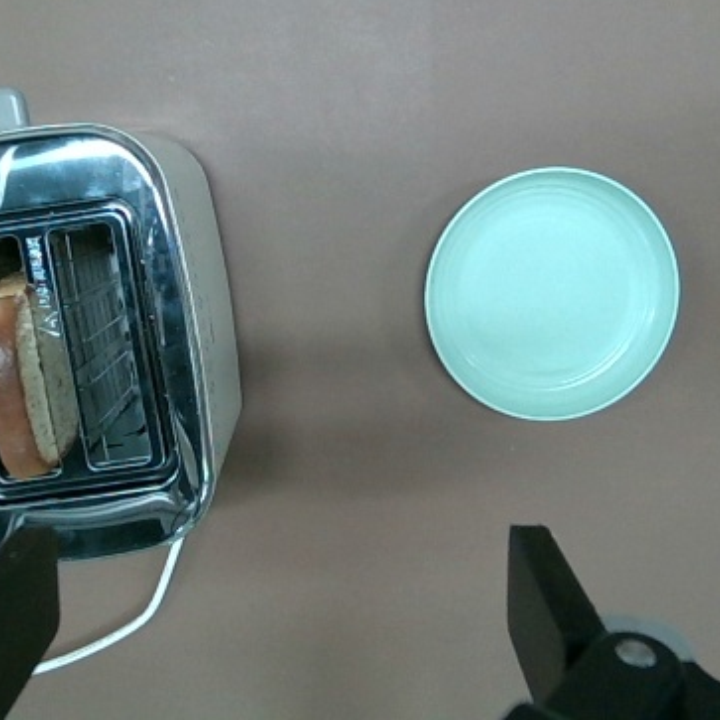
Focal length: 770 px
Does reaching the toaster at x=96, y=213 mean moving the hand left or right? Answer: left
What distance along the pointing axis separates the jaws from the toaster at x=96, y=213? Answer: 26.0 centimeters
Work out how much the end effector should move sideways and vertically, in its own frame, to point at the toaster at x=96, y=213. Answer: 11.9 centimeters left, then 6.1 centimeters up
